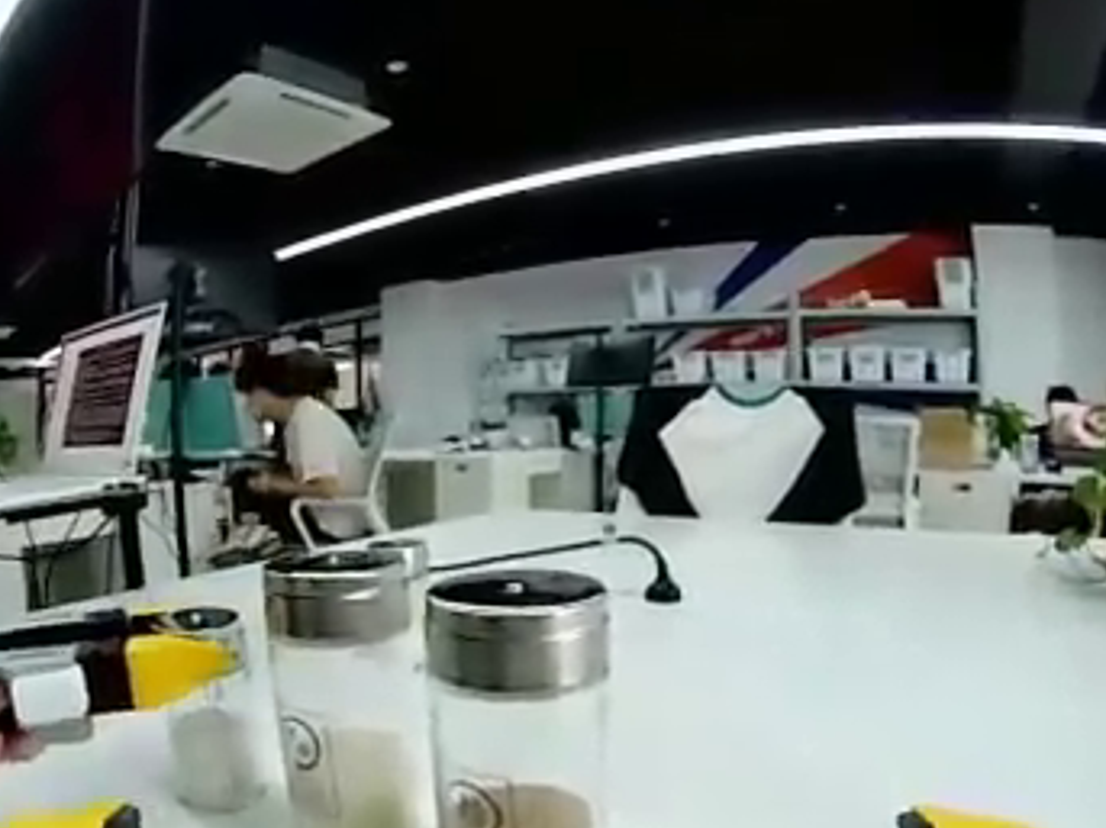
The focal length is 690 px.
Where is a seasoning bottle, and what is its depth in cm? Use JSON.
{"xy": [514, 639], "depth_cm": 17.3}
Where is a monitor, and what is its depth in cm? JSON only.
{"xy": [108, 359], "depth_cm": 87.6}
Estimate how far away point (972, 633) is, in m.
0.480
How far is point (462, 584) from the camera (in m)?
0.201
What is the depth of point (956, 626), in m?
0.500
